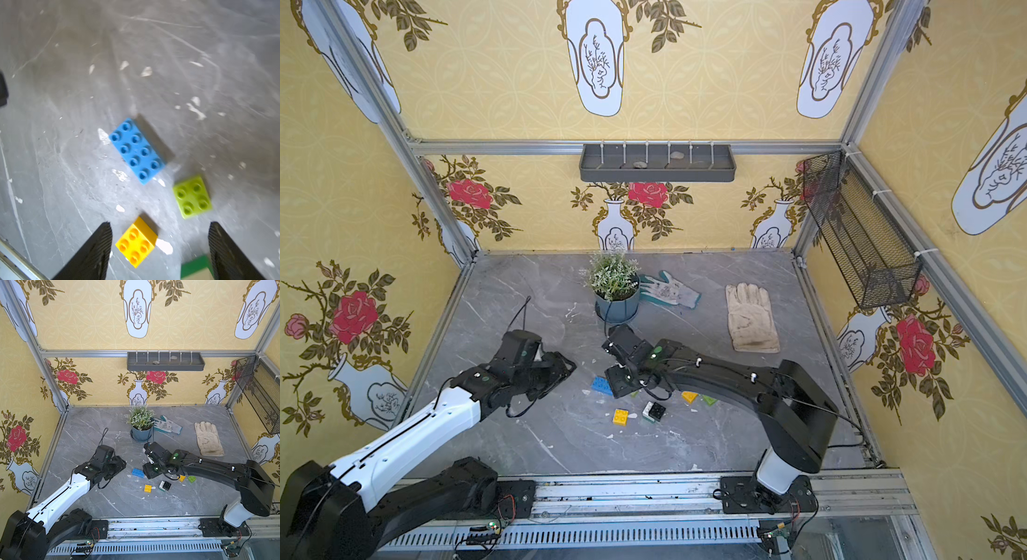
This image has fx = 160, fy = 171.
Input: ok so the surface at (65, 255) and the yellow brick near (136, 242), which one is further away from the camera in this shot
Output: surface at (65, 255)
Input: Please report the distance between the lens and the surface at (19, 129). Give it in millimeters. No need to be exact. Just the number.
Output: 237
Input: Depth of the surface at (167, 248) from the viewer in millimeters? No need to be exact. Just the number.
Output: 178
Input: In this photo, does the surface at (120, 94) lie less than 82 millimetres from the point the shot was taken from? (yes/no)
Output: no
